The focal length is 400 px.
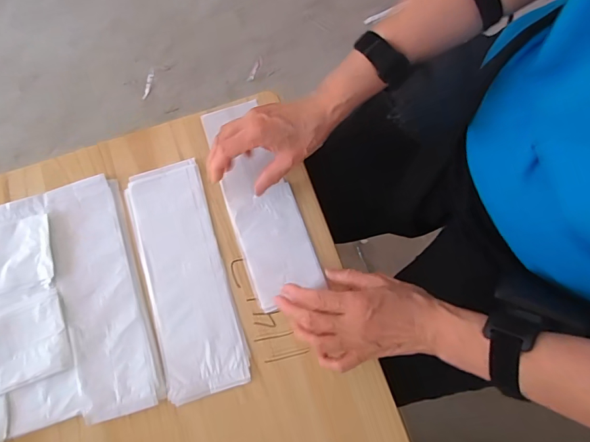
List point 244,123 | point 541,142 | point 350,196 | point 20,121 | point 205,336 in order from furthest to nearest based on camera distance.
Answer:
point 20,121, point 350,196, point 205,336, point 244,123, point 541,142

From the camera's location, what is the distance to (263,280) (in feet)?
1.487

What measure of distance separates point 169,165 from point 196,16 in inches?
28.63

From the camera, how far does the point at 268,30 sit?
1.026 m

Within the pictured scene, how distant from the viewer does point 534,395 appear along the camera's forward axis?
0.337 metres

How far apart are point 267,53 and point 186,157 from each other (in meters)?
0.657

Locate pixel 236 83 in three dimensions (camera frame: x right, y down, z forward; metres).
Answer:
(-0.154, -0.357, 1.005)

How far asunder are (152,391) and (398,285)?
0.910 ft

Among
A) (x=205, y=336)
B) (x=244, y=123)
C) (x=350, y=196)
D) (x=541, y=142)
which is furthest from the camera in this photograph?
(x=350, y=196)

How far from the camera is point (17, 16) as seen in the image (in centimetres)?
97.0

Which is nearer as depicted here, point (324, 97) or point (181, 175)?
point (324, 97)

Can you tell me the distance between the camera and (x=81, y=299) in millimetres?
430

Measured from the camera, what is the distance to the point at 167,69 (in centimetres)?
99.1

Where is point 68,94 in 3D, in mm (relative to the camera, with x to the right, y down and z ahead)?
(-573, -320, 939)

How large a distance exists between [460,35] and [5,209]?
51.4 centimetres

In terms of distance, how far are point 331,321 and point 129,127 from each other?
2.620ft

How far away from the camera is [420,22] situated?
1.145 ft

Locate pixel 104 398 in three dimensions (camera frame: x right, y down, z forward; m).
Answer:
(-0.200, 0.186, 0.415)

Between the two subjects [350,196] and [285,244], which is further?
[350,196]

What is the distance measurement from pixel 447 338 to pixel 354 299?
0.084 meters

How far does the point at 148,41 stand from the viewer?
3.271 ft

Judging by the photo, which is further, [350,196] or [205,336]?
[350,196]

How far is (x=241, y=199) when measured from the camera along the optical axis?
0.466m
